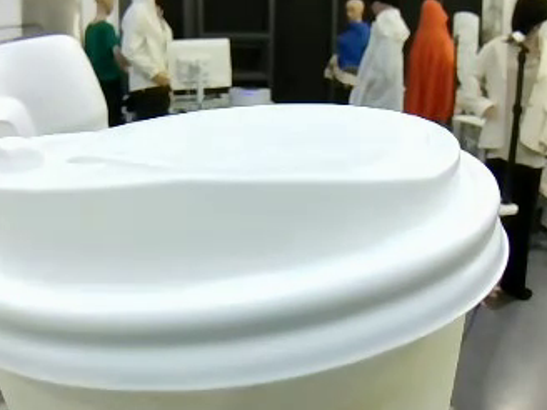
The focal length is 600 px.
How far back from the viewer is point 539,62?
2.86 m

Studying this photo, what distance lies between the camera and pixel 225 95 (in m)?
5.32

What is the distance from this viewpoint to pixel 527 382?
2.55m

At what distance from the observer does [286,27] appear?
675.3 centimetres

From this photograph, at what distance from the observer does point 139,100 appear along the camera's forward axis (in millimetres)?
4197

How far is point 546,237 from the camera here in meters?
4.50

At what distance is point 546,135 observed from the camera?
2.98 meters

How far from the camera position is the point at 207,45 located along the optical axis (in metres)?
5.03

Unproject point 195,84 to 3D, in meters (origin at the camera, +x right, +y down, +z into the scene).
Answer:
(-0.641, -1.032, 5.068)

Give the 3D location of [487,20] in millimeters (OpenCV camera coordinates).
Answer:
(2987, -2586, 7859)

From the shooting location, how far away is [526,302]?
3392 mm

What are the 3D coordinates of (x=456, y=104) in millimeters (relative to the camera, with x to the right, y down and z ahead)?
(1397, -785, 4483)
